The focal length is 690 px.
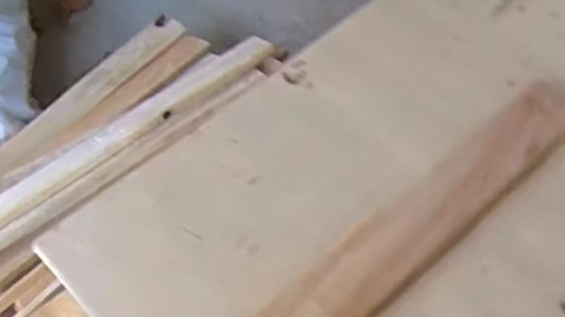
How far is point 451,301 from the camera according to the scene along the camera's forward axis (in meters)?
0.495

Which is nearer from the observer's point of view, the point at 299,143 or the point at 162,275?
the point at 162,275

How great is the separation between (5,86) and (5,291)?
18.72 inches

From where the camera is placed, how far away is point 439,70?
2.125ft

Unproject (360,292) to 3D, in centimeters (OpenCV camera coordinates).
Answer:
(5.5, 9.6, 48.9)

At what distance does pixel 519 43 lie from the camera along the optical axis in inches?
26.02

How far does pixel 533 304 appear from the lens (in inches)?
19.65

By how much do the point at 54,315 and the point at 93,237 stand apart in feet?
1.191

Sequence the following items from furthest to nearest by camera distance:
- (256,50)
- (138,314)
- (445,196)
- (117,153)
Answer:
(256,50), (117,153), (445,196), (138,314)

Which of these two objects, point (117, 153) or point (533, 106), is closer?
point (533, 106)

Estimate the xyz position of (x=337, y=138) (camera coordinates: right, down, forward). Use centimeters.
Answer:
(4.8, -1.7, 59.9)

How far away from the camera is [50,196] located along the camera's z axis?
3.271ft

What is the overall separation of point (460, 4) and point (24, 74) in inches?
36.11

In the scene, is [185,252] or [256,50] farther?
[256,50]

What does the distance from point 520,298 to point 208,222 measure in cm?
23.5

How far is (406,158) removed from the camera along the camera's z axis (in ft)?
1.945

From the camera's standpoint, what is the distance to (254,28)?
5.157 feet

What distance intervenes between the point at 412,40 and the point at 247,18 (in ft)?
3.197

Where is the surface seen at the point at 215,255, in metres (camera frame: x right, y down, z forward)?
(-0.050, 0.072, 0.510)

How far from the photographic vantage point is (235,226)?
0.526 metres

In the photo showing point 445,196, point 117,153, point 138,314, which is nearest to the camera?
point 138,314

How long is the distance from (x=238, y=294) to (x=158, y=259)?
0.212 feet

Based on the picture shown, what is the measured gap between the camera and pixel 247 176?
56.0cm
